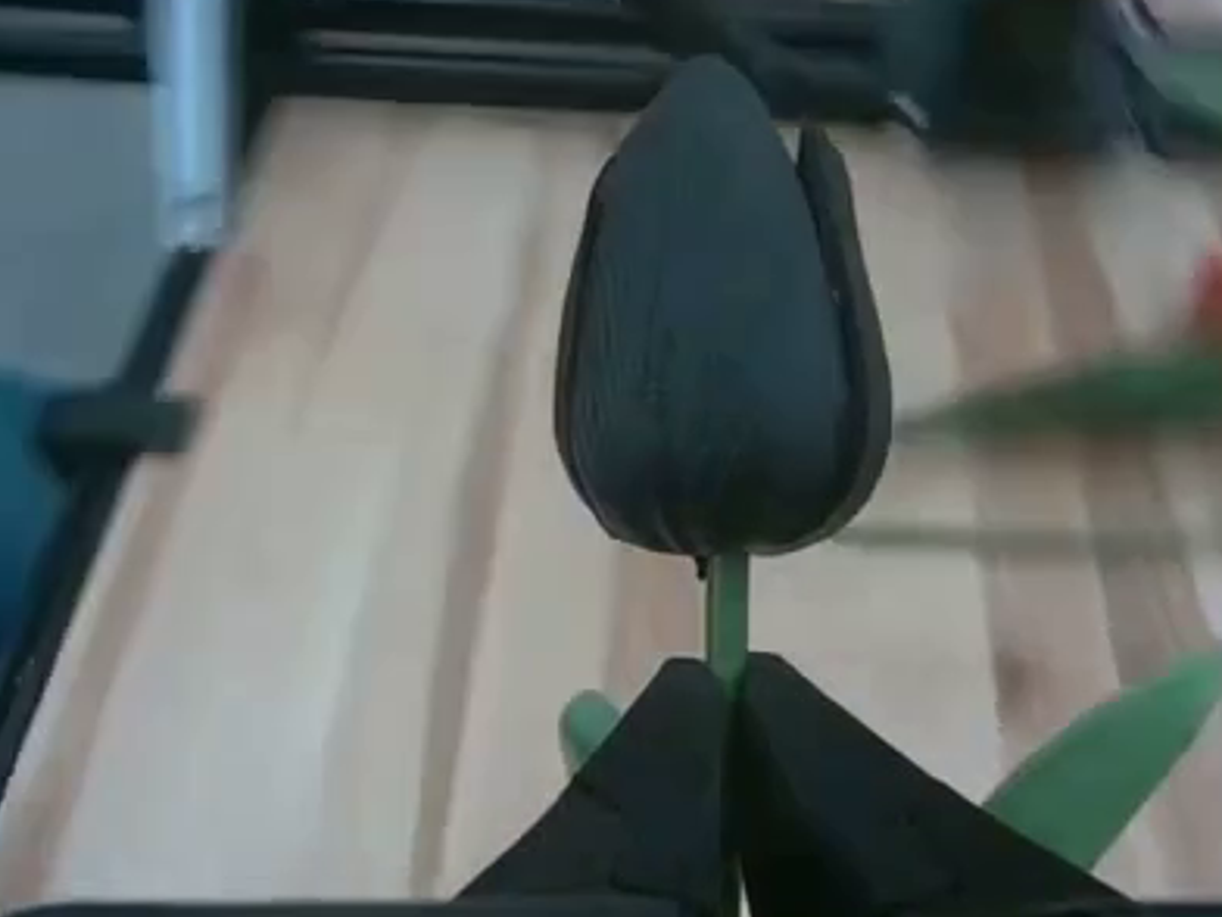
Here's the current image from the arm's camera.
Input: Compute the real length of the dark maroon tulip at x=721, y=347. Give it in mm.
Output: About 53 millimeters.
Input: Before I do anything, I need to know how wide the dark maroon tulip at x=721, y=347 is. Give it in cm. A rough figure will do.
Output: Probably around 3 centimeters.
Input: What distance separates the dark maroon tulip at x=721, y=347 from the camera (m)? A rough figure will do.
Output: I'd estimate 0.10 meters.
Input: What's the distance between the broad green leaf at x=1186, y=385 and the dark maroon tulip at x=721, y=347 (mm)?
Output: The distance is about 347 millimeters.
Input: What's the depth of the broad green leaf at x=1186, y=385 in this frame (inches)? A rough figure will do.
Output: I'd say 15 inches.
